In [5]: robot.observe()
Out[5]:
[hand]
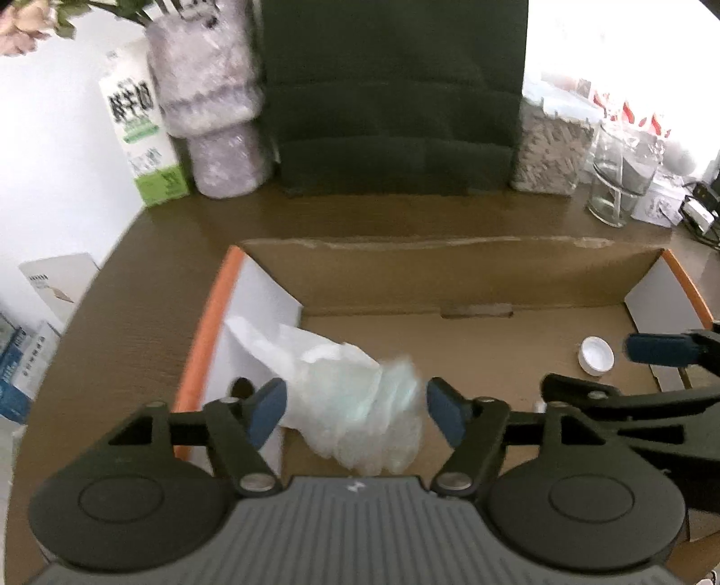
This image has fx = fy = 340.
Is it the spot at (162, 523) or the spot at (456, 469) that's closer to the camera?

The spot at (162, 523).

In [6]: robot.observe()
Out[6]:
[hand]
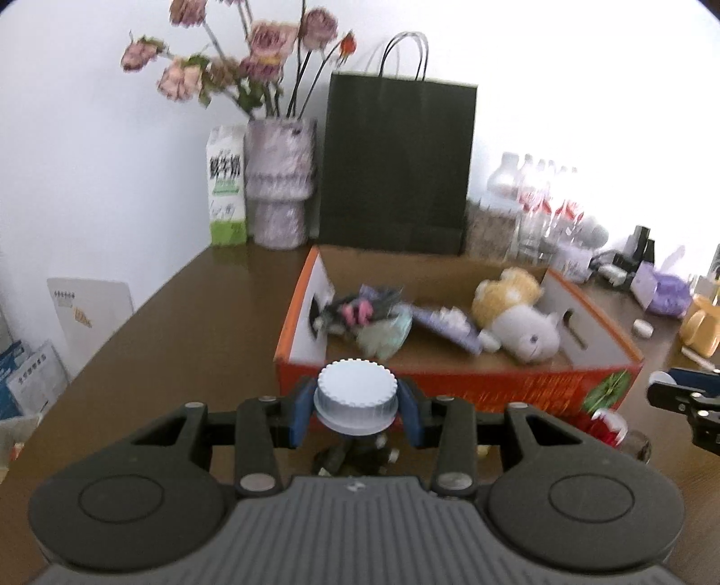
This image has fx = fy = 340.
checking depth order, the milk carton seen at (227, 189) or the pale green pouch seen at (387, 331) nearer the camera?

The pale green pouch.

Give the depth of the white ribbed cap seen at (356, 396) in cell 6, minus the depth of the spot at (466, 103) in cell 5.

-0.148 metres.

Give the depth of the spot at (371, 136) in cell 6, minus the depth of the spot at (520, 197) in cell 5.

0.166 metres.

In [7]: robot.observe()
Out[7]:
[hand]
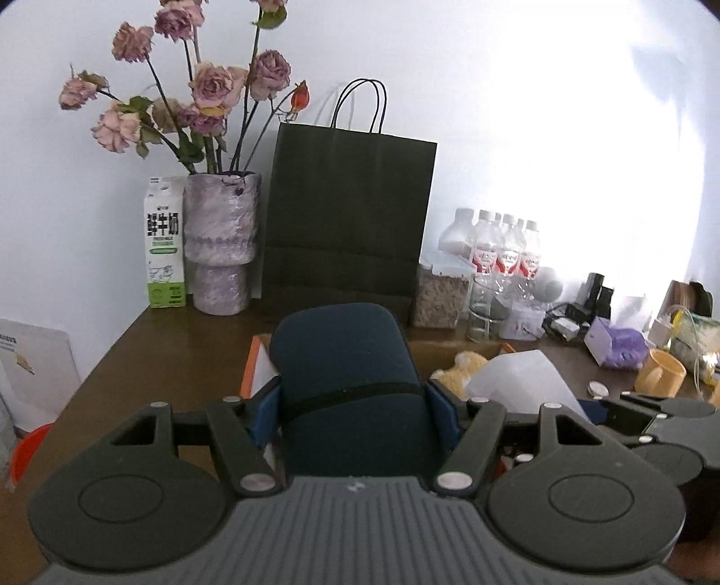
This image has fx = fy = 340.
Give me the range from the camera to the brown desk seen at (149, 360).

0.404 metres.

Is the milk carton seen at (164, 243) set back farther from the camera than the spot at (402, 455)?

Yes.

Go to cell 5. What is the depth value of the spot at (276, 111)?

0.303 metres.

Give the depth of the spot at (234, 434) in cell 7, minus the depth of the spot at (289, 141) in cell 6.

-0.438 metres.

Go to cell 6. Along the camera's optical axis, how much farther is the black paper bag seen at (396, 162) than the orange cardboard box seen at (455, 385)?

0.310 metres.

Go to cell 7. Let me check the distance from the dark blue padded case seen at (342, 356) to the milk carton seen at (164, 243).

0.503 metres.

